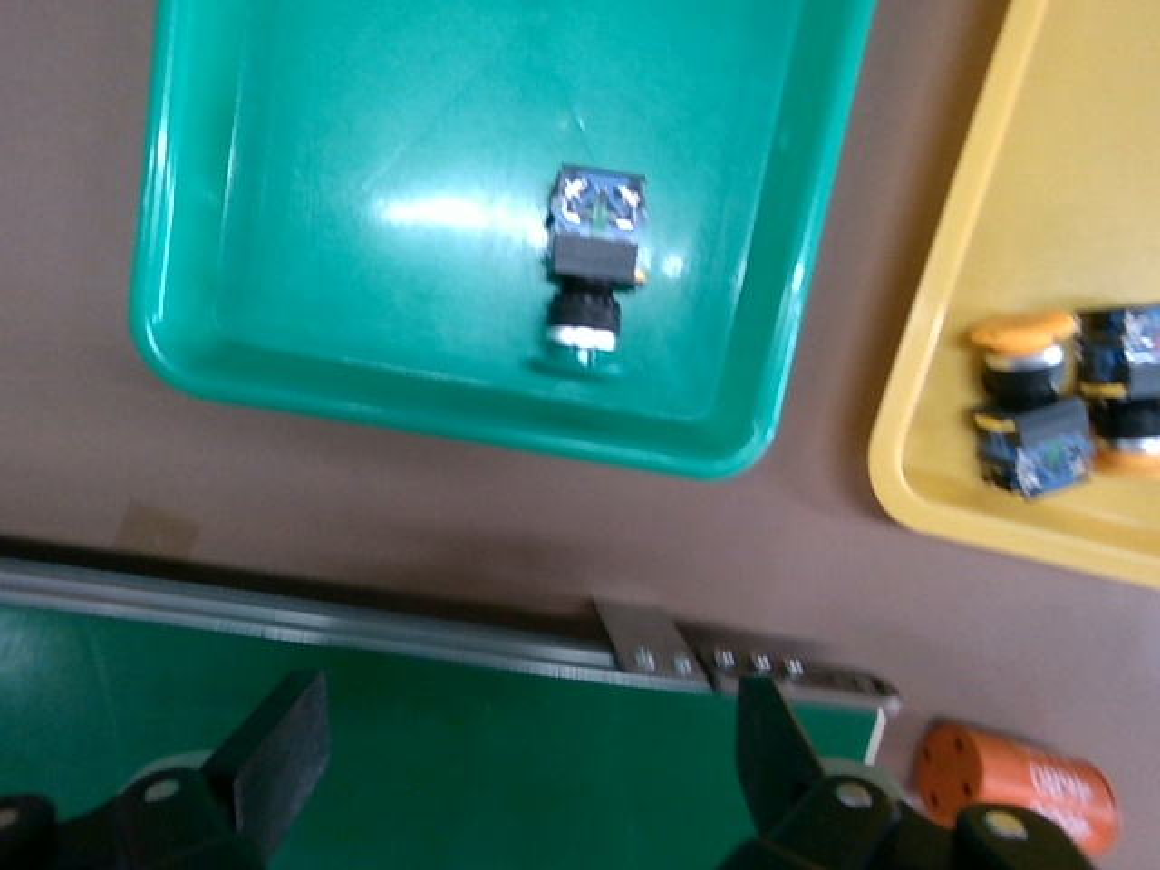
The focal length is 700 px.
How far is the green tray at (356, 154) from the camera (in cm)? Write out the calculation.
Physical span ~ 25.4 cm
Edge pixels: (144, 179), (817, 241)
Span in the image = sqrt((817 - 144)**2 + (241 - 179)**2) = 676 px
Distance from the camera = focal length * physical span / span in the image = 700 * 25.4 / 676 = 26.3 cm
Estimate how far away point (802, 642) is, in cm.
34.1
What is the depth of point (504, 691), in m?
0.249
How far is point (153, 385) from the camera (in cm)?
28.2
